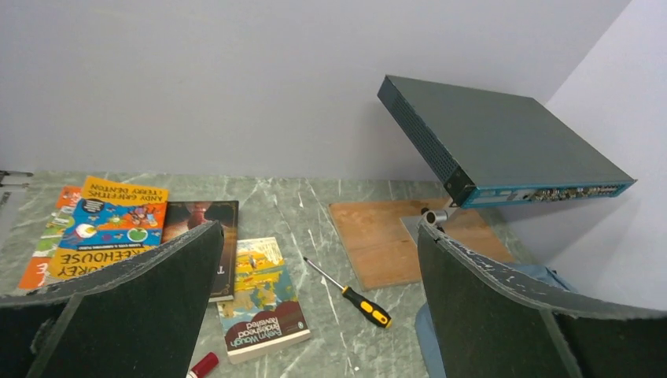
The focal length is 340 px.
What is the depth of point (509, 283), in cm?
8.2
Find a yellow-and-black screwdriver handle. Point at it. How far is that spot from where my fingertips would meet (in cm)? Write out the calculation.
Where the fingertips would meet: at (318, 231), depth ≈ 14.9 cm
Yellow-and-black screwdriver handle: at (371, 310), depth ≈ 60.1 cm
Ahead = object depth − fingertip depth = 60.1 − 14.9 = 45.2 cm
Right of the fingertips ≈ 7.5 cm
Down from the fingertips ≈ 19.4 cm
Straight-line distance = √(ahead² + right² + down²) = √(45.2² + 7.5² + 19.4²) = 49.8 cm
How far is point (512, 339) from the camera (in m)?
0.070
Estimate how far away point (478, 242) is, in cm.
84.6
